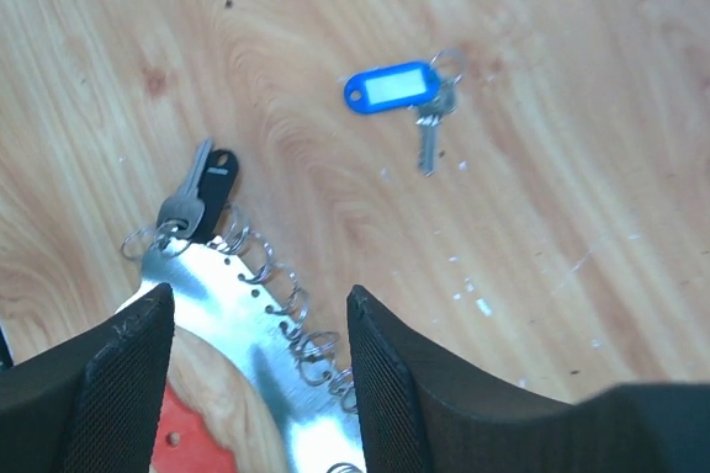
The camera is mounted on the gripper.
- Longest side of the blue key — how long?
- About 0.049 m.
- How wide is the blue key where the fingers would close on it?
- About 0.022 m.
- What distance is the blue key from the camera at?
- About 0.268 m.
